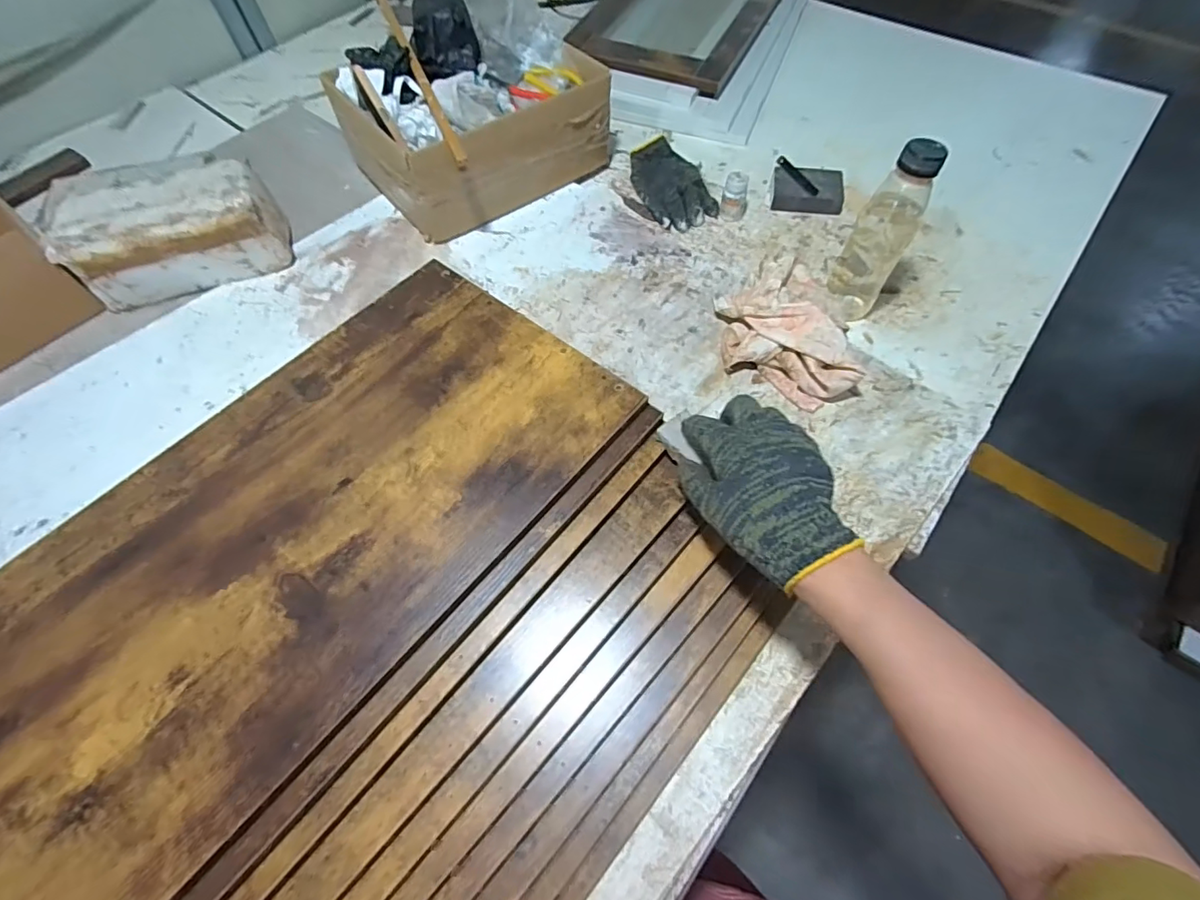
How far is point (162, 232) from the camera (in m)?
0.601
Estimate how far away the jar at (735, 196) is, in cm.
72.5
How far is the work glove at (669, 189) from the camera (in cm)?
78.2
